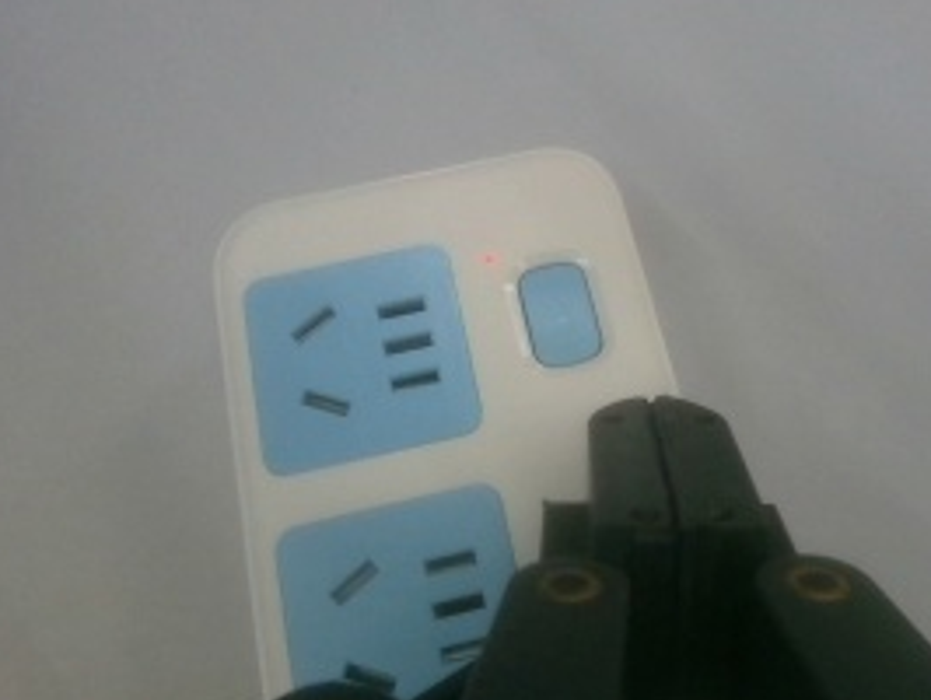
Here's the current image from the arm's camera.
> Please work out how wide the small blue switch at (558,313) is. Use millimetres.
11 mm
> How much is the distance from the tiny red light at (488,257) to the strip at (421,390)? Use millimetres.
26 mm
> What's the camera depth reading for the tiny red light at (488,257)? Use millimetres.
128 mm
